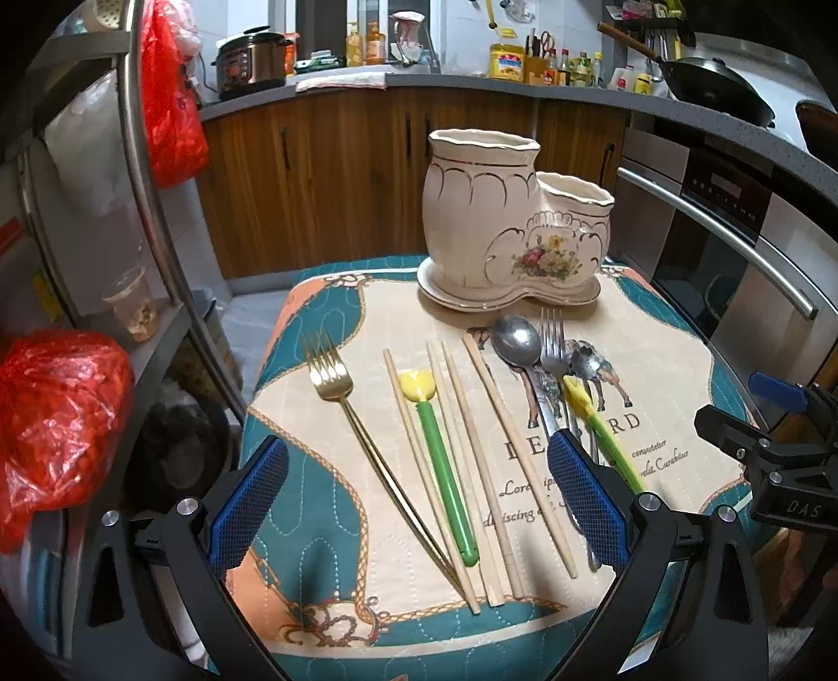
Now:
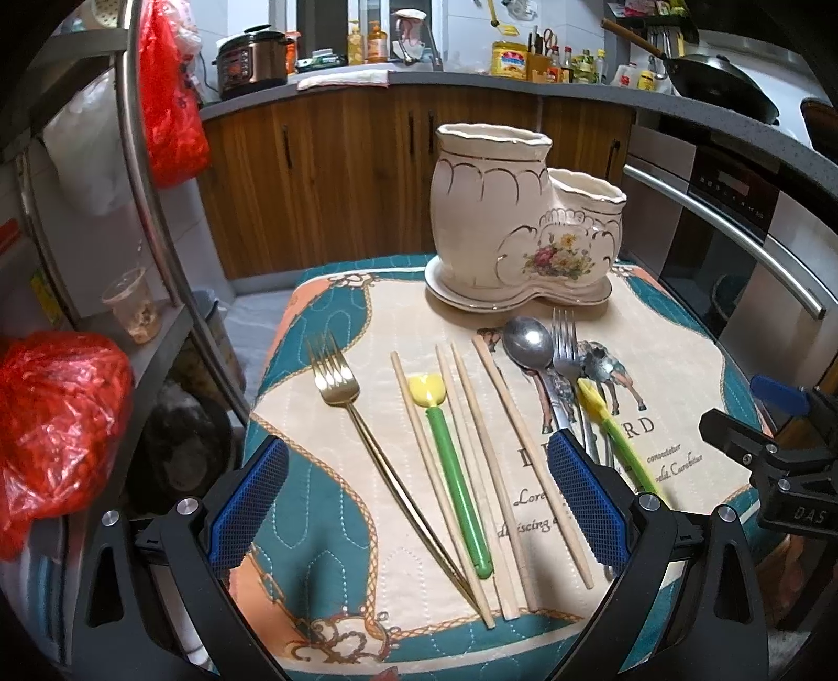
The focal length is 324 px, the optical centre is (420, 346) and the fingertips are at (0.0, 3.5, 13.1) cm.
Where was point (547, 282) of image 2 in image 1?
[536, 282]
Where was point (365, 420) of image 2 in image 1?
[358, 414]
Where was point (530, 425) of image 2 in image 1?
[516, 420]
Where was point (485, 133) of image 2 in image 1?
[474, 139]
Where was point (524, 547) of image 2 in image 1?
[508, 536]
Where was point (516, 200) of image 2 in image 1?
[504, 203]
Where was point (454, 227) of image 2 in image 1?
[445, 229]
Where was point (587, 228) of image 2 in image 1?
[575, 230]
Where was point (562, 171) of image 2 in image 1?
[552, 175]
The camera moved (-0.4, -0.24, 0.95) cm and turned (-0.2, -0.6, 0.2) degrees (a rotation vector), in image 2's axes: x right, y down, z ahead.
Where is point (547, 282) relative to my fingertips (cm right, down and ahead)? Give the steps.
Match in image 1: (536, 282)
Lens distortion: small
Without the rotation = (536, 282) rotated by (0.2, 0.6, -0.2) degrees = (540, 280)
Parallax in x = 540 - 547 = -7 px, too small to triangulate
Depth by eye ≈ 26.3 cm
Right of the camera ≈ 11.1 cm
Down from the camera ≈ -5.6 cm
From the fingertips = (right, down, depth) - fingertips = (11.1, -5.6, 26.3) - (0.0, 3.5, 13.1) = (11.1, -9.1, 13.2) cm
Between the fingers? no
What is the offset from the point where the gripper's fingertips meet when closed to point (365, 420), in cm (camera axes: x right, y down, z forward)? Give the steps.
Match in image 1: (358, 414)
Lens distortion: small
Without the rotation = (358, 414) rotated by (0.2, 0.6, -0.2) degrees = (362, 413)
Parallax in y = 413 - 420 = -7 px, too small to triangulate
Depth by eye ≈ 19.8 cm
Right of the camera = (x - centre x) · depth / focal length = (365 - 420) · 19.8 / 324 = -3.4 cm
Down from the camera = (y - centre y) · depth / focal length = (420 - 346) · 19.8 / 324 = 4.5 cm
From the fingertips = (right, down, depth) - fingertips = (-3.4, 4.5, 19.8) - (0.0, 3.5, 13.1) = (-3.4, 1.0, 6.7) cm
Between the fingers? no
